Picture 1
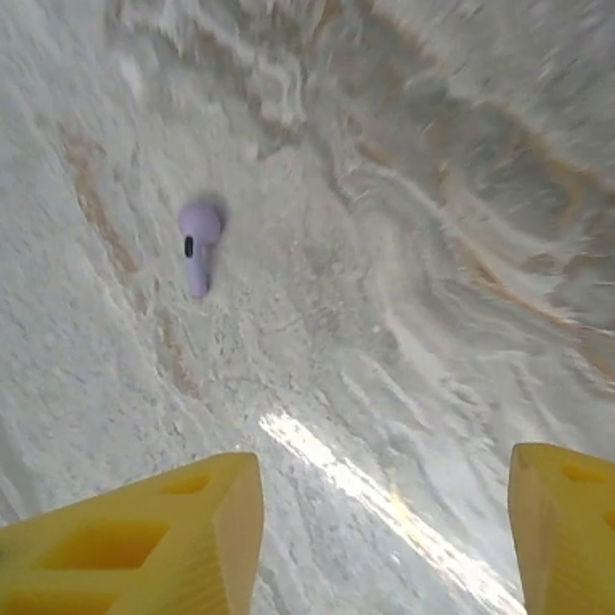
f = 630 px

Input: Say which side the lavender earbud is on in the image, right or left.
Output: left
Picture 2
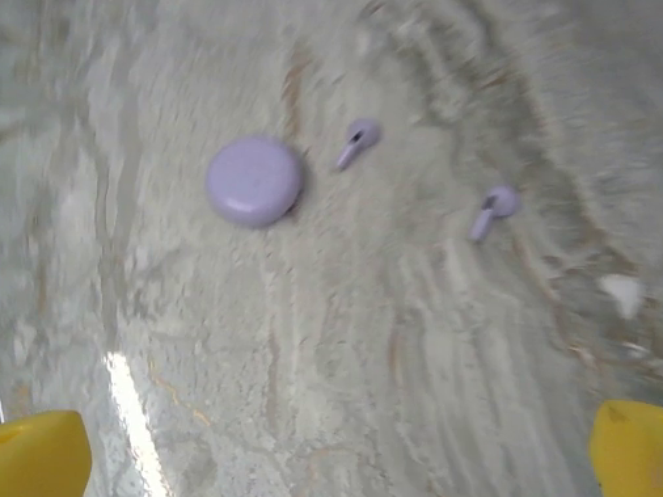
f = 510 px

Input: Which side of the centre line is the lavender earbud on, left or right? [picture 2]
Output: right
